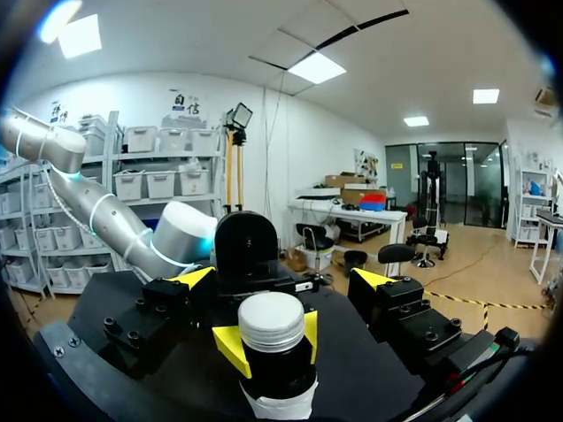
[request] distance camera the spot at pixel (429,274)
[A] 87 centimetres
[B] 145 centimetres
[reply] B
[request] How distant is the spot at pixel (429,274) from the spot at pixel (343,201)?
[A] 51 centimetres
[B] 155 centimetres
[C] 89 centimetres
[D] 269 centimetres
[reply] B
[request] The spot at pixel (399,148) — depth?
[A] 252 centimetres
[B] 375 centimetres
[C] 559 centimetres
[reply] B
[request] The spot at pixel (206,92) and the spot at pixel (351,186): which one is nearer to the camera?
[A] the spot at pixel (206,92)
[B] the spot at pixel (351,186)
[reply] A
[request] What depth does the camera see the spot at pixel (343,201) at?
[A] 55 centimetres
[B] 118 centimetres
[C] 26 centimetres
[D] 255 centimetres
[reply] D
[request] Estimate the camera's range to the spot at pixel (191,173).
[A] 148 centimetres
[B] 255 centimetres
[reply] A
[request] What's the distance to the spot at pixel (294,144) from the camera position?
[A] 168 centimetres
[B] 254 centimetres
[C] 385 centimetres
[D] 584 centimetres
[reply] B
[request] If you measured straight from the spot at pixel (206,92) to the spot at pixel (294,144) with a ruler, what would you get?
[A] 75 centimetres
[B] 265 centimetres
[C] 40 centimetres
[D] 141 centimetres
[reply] D
